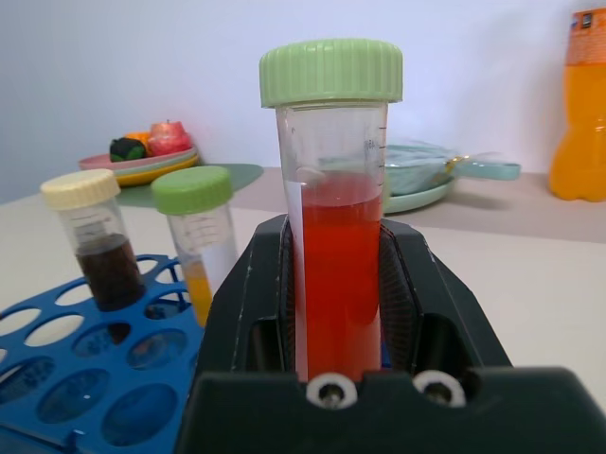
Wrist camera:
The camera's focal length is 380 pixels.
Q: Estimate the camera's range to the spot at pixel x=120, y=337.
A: about 183 mm
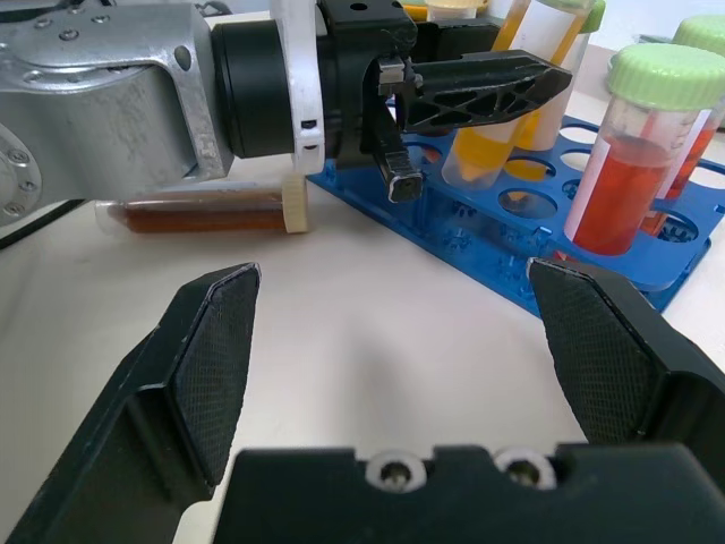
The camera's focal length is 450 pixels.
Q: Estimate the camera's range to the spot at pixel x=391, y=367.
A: about 185 mm
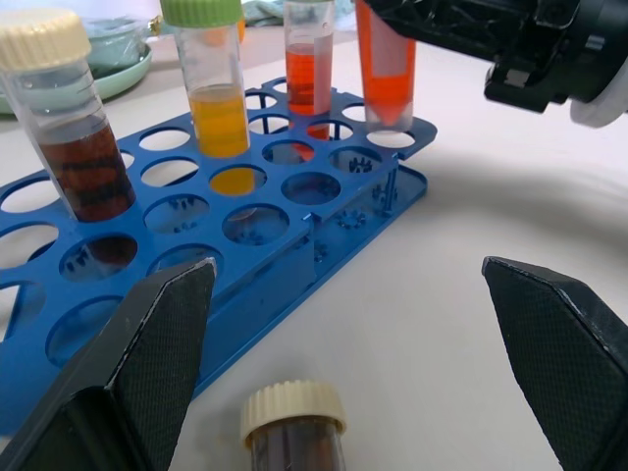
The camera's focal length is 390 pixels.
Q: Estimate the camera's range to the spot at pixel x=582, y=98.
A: about 164 mm
